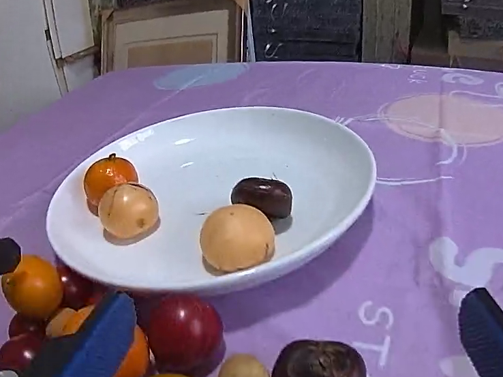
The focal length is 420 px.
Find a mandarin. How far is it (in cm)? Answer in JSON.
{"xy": [110, 178], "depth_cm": 31.1}
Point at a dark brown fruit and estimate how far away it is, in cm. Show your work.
Position in the image: (262, 196)
Endpoints: (237, 183), (291, 208)
Apparent size = sqrt((291 - 237)^2 + (208 - 183)^2) = 60 px
Real size: about 4.0 cm
Depth = focal length * real size / apparent size = 420 * 4.0 / 60 = 28.0 cm
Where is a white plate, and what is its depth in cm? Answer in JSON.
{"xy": [302, 146], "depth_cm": 38.4}
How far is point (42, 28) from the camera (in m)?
1.315
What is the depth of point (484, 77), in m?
0.599
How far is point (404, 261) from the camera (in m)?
0.268
